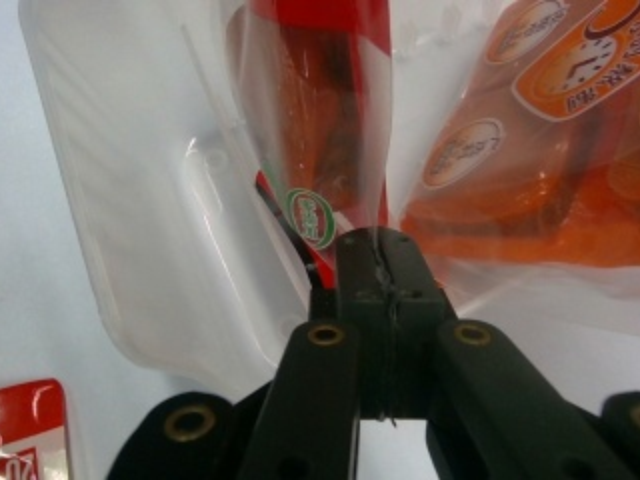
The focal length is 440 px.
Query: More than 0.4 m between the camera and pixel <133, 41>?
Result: No
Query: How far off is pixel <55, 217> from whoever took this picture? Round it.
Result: Its depth is about 0.20 m.
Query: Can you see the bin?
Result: Yes
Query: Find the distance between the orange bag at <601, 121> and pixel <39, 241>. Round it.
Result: Roughly 0.22 m.
